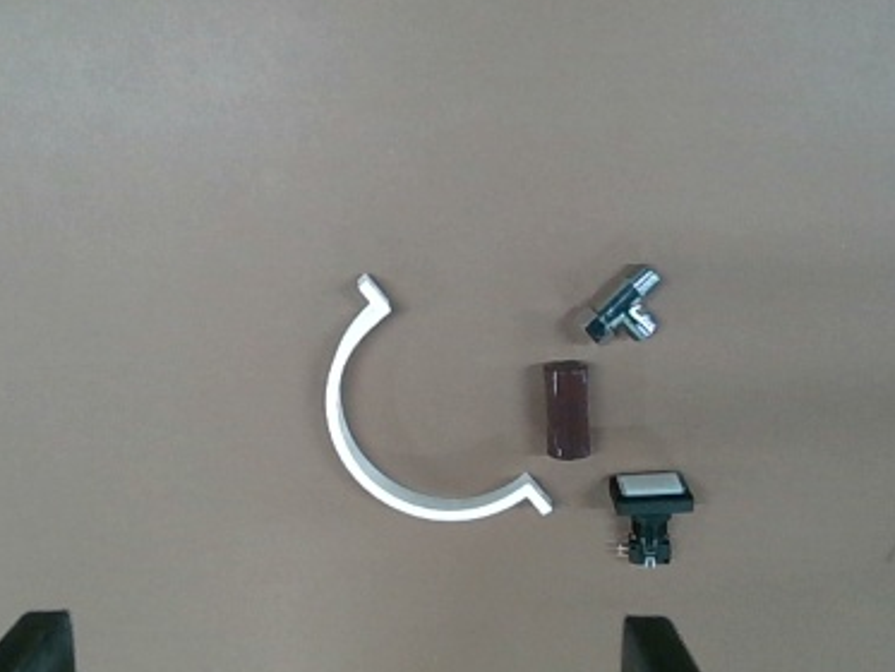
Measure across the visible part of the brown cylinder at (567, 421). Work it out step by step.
Real size: about 6.5 cm
Opposite edges: (564, 360), (569, 459)
Size in pixels = sqrt((569 - 564)^2 + (459 - 360)^2) = 99 px
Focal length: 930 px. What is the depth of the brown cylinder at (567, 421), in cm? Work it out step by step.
Depth = focal length * real size / size in pixels = 930 * 6.5 / 99 = 61.1 cm
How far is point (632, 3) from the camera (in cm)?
58.2
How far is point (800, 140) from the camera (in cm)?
59.3
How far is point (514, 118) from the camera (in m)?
0.597
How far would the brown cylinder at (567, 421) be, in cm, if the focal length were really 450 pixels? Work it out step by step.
Depth = focal length * real size / size in pixels = 450 * 6.5 / 99 = 29.5 cm
